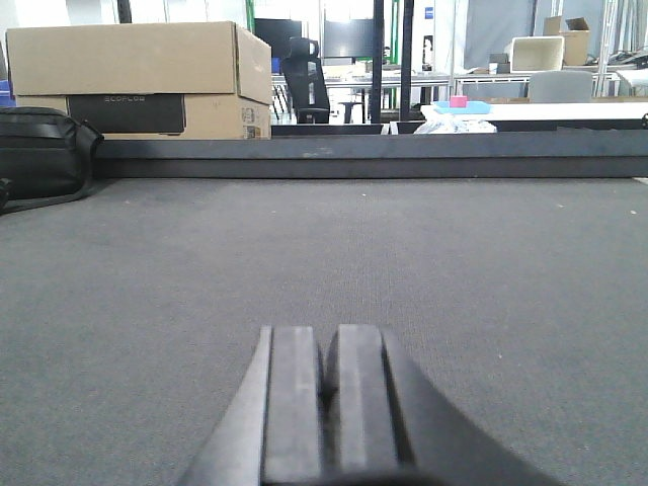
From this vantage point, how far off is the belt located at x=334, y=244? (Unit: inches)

24.8 inches from the camera.

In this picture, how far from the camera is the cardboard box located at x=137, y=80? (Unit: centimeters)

It's about 96.2 centimeters away.

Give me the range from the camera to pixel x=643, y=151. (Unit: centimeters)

Its depth is about 86.7 centimeters.

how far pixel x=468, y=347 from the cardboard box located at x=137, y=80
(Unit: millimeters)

820 millimeters or so.

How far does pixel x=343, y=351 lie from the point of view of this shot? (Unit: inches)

Somewhere near 3.9 inches.

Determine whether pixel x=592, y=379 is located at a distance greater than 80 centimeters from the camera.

nope

